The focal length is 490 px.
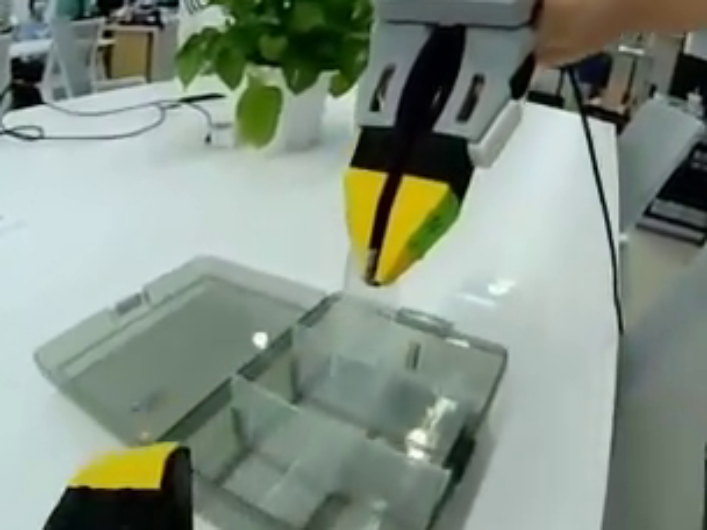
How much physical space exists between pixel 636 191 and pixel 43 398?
47.96 inches

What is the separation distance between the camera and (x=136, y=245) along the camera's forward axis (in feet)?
1.436

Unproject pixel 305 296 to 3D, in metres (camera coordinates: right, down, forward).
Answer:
(-0.032, 0.021, 0.330)

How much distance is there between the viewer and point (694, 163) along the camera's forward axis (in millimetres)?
2349

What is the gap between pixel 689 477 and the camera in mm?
204

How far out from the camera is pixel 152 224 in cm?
47.8

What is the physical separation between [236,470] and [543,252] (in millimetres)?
405

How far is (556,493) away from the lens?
23.2cm

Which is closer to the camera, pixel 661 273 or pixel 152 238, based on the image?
pixel 152 238

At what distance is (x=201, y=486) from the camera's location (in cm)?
18.2

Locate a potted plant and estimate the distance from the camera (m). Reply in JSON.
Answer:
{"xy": [280, 38], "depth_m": 0.628}

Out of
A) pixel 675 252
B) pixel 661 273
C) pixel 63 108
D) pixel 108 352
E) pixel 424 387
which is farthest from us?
pixel 675 252

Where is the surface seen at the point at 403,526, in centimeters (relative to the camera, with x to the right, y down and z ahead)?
(1.9, 12.7, 21.4)

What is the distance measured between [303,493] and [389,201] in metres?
0.151

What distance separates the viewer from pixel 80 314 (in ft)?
1.095

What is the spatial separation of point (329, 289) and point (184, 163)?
367mm

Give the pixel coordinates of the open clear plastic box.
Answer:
(301, 431)

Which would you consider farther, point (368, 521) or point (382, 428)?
point (382, 428)

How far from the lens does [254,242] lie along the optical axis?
0.465m
